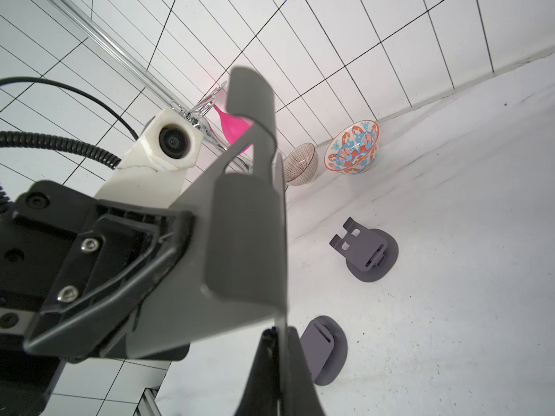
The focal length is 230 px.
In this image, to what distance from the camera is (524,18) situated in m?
0.34

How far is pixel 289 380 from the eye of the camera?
0.07m

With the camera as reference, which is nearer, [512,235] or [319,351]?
[512,235]

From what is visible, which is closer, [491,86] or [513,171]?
[513,171]

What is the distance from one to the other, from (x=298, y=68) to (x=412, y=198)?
1.225 feet

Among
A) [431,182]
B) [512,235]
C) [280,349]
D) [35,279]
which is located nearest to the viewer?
[280,349]

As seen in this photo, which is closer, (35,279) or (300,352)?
(300,352)

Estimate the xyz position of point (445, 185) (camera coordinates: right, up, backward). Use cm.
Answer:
(25.4, 3.1, -34.8)

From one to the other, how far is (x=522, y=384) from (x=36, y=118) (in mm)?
948

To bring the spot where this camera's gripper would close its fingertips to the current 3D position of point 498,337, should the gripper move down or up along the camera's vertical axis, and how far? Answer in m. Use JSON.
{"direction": "down", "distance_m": 0.070}

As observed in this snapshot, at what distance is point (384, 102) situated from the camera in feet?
1.71

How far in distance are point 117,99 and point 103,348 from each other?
793 millimetres

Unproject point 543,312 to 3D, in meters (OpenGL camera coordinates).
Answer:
(0.251, -0.092, -0.217)

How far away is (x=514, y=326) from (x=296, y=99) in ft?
1.85

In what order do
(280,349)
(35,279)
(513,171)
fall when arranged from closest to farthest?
(280,349) → (35,279) → (513,171)

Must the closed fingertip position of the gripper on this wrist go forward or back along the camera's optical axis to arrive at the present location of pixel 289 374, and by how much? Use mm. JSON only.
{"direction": "back", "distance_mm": 27}

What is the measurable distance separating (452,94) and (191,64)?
2.106 ft

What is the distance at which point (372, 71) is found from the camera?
480mm

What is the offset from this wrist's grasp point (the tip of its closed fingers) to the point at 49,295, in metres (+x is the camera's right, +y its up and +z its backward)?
(-0.094, 0.018, 0.000)

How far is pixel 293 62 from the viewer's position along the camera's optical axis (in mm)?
534

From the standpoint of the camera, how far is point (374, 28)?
0.42 metres

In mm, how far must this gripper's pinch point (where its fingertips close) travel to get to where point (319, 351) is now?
283

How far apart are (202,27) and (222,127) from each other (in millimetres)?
227

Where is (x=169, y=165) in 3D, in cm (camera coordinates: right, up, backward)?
(-7.4, 2.7, -16.0)

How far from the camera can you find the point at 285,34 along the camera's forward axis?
0.49m

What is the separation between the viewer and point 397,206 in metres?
0.39

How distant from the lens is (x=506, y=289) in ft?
0.80
